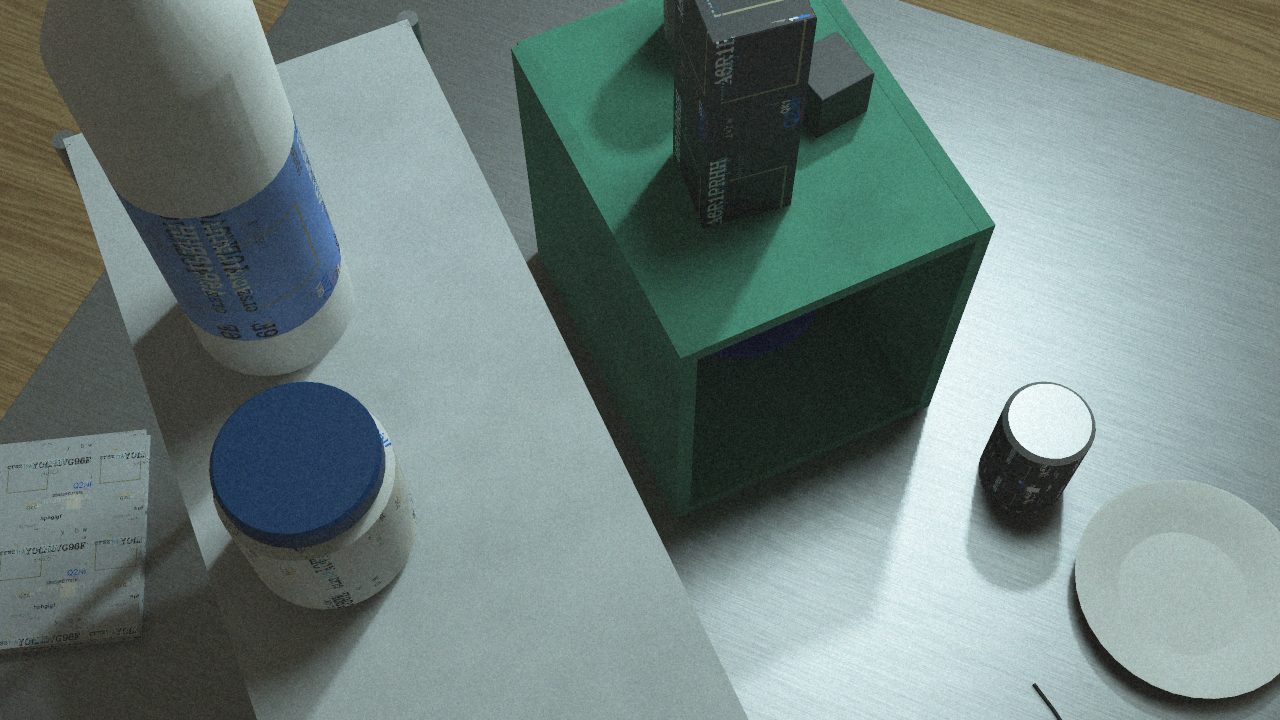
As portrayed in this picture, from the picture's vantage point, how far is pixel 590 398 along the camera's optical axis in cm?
80.1

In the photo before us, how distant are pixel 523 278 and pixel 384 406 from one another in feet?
0.347

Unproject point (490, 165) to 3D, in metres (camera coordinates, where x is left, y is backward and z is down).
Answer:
(0.144, -1.455, -0.187)

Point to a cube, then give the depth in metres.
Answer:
[835, 85], 1.072 metres

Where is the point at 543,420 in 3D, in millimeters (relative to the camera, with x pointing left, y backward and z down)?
(51, -795, 32)

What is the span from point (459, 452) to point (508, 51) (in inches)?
32.11

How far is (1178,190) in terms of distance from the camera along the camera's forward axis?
1.433 metres

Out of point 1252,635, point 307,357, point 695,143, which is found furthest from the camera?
point 1252,635

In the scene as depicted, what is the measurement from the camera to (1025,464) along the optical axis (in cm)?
120.2

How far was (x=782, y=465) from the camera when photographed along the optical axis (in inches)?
50.88

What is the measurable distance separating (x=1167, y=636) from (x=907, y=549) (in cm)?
21.9

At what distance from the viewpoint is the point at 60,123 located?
96.71 inches

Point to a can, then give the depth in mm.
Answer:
(1036,447), 1192 mm

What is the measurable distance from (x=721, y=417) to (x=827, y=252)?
0.948ft

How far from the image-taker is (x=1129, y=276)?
1390 mm

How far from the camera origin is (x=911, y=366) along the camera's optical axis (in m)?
1.296

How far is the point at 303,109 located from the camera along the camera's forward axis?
89.0 cm

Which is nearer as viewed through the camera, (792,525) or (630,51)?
(630,51)

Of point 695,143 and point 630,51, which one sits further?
point 630,51
